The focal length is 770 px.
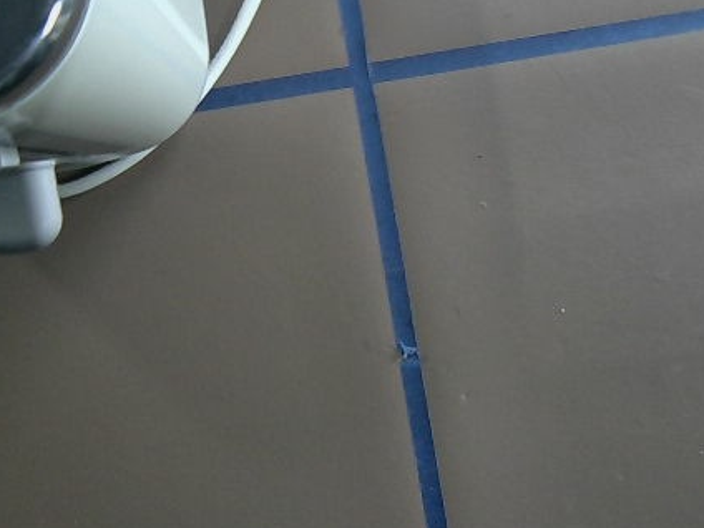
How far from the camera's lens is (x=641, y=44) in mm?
357

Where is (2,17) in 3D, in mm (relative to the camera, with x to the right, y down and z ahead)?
(-81, -57, 180)

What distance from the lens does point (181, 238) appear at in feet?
1.200

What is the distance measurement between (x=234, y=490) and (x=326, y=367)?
0.074 m

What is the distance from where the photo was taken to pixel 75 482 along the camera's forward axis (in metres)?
0.376

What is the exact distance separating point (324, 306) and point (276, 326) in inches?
0.97

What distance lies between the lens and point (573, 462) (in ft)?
1.230

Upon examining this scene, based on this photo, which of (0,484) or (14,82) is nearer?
(14,82)

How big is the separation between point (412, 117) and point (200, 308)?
0.442 ft

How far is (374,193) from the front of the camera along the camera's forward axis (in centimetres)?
36.4

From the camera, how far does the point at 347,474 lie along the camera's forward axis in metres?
0.376

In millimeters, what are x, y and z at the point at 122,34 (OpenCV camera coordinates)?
(-65, -65, 218)

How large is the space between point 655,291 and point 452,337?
0.100m

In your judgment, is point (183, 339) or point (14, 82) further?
point (183, 339)

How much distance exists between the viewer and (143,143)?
315mm

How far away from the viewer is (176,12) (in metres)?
0.278

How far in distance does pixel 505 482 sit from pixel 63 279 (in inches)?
9.11

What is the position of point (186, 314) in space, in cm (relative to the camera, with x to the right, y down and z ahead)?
(-7.8, 2.4, 36.9)

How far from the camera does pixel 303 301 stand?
0.368 meters

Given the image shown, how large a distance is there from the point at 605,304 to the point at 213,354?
189 mm
